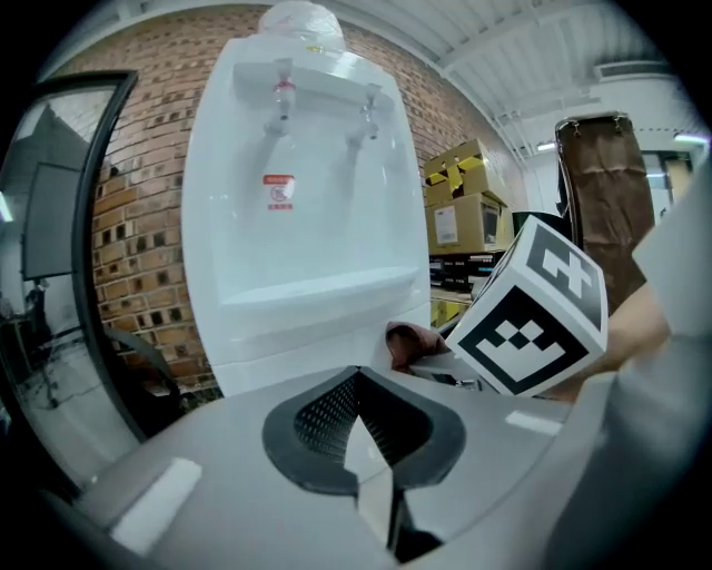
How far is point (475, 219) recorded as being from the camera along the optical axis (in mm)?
525

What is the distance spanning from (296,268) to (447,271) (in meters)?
0.716

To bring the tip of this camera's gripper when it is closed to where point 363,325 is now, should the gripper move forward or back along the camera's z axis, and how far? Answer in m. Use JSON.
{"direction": "forward", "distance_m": 0.079}

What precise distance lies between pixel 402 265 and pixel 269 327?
7.60 inches

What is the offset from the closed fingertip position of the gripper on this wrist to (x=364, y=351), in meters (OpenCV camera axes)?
(0.004, 0.027, 0.085)

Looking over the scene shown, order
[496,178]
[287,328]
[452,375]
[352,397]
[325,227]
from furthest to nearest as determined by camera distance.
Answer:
1. [496,178]
2. [325,227]
3. [287,328]
4. [452,375]
5. [352,397]

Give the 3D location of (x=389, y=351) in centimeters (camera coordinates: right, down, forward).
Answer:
(4.8, 9.0, 21.6)

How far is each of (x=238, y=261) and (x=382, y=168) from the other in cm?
23.1

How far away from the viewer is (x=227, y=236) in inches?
5.38

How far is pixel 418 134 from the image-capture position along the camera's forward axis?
77.6 cm

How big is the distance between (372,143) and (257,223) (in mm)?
207

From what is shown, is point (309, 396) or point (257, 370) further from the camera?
point (257, 370)

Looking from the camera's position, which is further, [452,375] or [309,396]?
[452,375]

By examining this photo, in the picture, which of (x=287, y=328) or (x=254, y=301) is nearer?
(x=254, y=301)

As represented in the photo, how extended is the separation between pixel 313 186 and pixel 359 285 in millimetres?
133

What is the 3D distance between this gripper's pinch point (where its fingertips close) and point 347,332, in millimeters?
72

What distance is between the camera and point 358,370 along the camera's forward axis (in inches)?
3.86

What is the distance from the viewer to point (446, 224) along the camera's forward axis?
637 mm

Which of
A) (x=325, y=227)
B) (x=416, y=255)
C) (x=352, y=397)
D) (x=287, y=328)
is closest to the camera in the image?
(x=352, y=397)

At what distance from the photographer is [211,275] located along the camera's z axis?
0.383 ft

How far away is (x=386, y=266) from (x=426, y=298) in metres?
0.081

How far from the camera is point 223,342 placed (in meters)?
0.122

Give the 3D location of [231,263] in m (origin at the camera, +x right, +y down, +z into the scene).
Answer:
(-0.118, -0.021, 0.141)

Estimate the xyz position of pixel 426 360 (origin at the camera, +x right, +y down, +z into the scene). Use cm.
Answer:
(7.6, 8.0, 16.2)

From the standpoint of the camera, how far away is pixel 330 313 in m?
0.166

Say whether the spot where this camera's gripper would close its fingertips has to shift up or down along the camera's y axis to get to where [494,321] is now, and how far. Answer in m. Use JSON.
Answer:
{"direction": "up", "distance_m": 0.036}

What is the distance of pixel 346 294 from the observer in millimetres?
141
